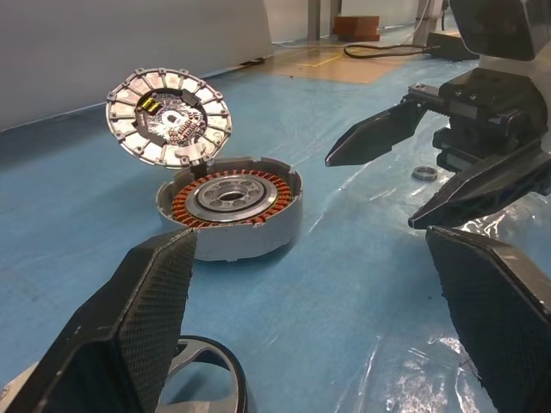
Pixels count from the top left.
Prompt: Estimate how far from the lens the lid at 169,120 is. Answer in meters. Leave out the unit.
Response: 0.255

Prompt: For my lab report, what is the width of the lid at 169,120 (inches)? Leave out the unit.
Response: 3.5

